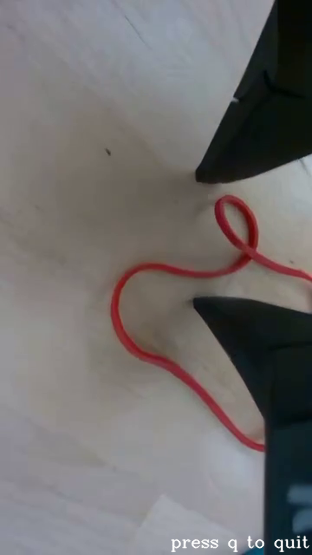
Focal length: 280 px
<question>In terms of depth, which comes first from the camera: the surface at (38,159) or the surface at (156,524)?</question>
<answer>the surface at (38,159)</answer>
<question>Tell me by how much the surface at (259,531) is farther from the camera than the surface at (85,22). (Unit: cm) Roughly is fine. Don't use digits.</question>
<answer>four centimetres</answer>
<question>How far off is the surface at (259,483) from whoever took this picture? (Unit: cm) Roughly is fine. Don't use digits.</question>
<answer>eleven centimetres</answer>
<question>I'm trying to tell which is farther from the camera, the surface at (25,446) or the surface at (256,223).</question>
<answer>the surface at (256,223)</answer>
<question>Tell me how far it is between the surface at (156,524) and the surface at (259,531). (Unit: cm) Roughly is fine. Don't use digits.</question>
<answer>five centimetres</answer>
